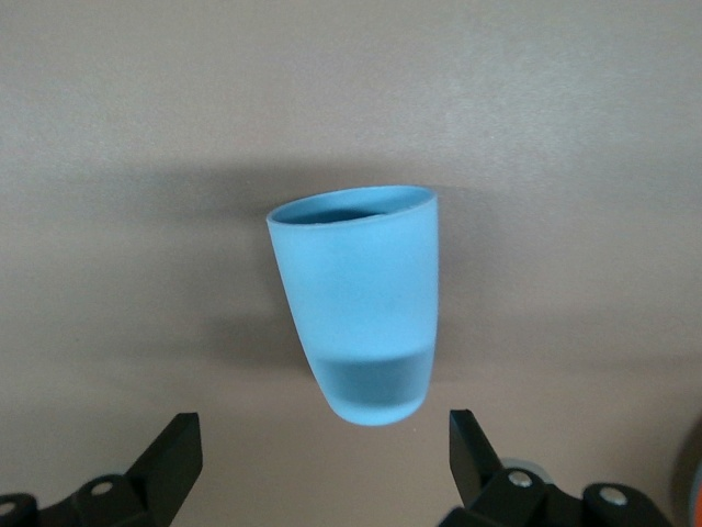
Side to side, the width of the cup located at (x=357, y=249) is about 6.6 cm.
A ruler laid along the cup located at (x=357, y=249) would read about 11.4 cm.
